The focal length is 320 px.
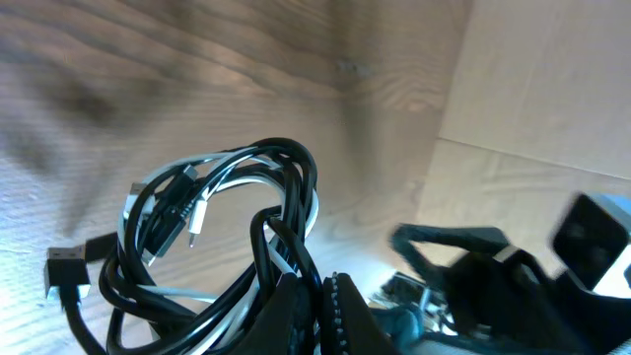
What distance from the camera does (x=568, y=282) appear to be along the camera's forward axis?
0.188 metres

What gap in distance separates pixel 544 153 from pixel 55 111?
0.862 metres

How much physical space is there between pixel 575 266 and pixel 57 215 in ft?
0.991

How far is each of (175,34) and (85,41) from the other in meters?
0.056

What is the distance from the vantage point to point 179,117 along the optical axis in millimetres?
238

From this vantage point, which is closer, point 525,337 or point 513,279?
point 525,337

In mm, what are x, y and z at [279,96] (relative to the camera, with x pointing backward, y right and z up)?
(-319, -38, 81)

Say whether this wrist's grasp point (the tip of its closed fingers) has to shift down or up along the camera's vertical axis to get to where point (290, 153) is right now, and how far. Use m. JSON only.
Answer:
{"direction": "up", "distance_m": 0.045}

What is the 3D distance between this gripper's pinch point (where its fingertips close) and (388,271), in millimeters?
828

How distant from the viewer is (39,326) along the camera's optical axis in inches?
7.98

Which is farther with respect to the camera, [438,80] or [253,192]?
[438,80]

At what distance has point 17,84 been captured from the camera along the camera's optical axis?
0.528 ft

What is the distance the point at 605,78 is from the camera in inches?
25.61

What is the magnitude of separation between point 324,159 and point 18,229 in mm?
309

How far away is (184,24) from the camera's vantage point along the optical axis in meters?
0.220

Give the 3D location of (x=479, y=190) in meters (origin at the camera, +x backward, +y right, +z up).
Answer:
(-0.812, 0.412, -0.033)

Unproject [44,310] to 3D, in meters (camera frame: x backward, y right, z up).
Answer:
(-0.202, -0.174, -0.084)

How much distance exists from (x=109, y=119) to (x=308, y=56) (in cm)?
20.3

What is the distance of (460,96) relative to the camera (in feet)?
2.646

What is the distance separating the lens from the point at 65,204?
0.635ft

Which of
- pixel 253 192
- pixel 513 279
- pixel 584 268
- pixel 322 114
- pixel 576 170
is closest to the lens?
pixel 584 268

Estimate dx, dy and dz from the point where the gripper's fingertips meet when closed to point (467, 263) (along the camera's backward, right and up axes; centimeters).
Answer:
(-13.0, 10.7, -2.7)

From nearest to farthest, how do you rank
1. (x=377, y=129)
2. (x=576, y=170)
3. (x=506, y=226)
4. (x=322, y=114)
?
1. (x=322, y=114)
2. (x=377, y=129)
3. (x=576, y=170)
4. (x=506, y=226)

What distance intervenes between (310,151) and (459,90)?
586 millimetres

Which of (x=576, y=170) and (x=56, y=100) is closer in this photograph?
(x=56, y=100)

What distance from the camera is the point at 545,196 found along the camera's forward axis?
736 millimetres

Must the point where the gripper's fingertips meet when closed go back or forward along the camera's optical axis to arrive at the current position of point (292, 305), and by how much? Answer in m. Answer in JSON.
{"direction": "back", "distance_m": 0.022}
